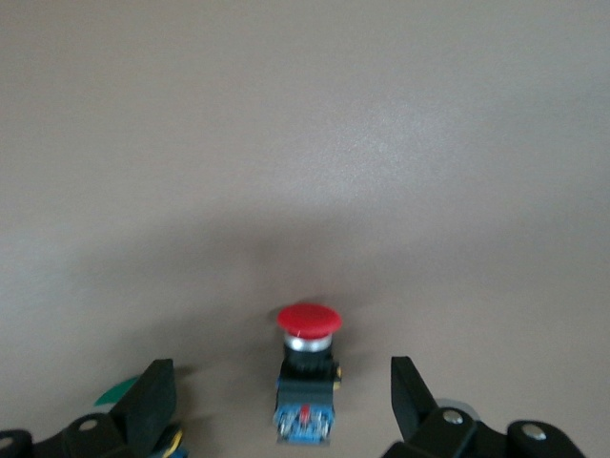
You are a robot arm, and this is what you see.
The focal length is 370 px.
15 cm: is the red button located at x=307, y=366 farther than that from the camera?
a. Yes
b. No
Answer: a
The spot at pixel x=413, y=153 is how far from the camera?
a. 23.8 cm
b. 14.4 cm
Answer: a
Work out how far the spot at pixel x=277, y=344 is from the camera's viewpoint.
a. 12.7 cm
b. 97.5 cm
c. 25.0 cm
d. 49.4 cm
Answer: c
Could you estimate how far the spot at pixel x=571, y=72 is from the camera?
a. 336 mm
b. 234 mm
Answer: b
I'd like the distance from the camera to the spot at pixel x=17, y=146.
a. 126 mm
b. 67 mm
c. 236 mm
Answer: c
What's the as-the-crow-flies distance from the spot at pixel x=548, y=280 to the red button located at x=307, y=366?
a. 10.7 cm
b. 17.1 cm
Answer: b
